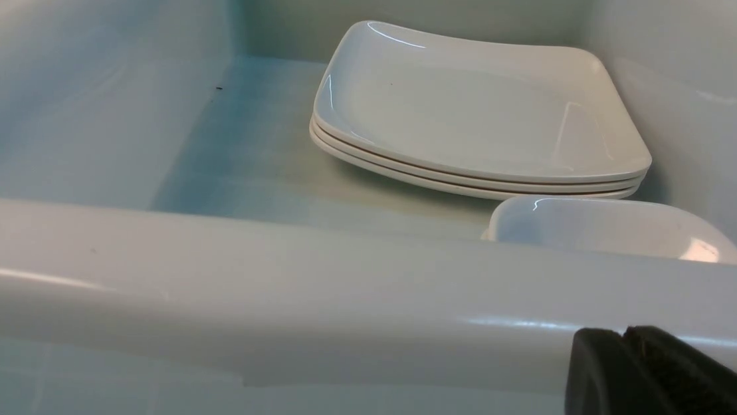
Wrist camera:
Looking at this photo, what's the depth of the spot at (190, 269)?
A. 280 mm
B. 128 mm
C. 189 mm
D. 86 mm
Answer:
B
Quick one: the spot at (535, 33) or the spot at (100, 252), which is farther out from the camera?
A. the spot at (100, 252)
B. the spot at (535, 33)
Answer:
B
Which has the lower depth value, the spot at (377, 213) or the spot at (293, 114)?
A. the spot at (377, 213)
B. the spot at (293, 114)
Answer:
A
How far back from the lens is the spot at (660, 94)?
A. 438 mm
B. 815 mm
Answer:
A
Looking at this photo, what's the depth of the spot at (523, 129)?
A. 907 mm
B. 237 mm
C. 464 mm
Answer:
C
